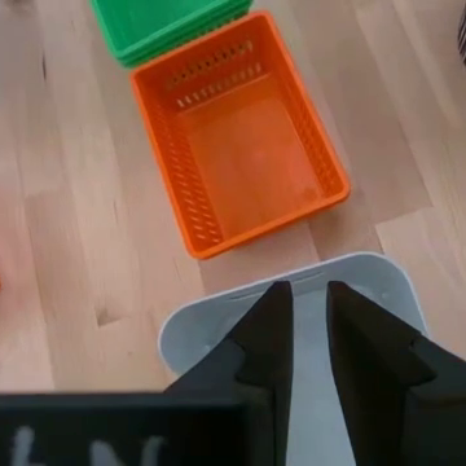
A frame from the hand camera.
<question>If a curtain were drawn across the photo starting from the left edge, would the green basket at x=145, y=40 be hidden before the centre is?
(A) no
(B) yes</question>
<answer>B</answer>
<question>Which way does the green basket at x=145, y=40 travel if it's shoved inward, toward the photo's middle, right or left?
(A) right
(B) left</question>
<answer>A</answer>
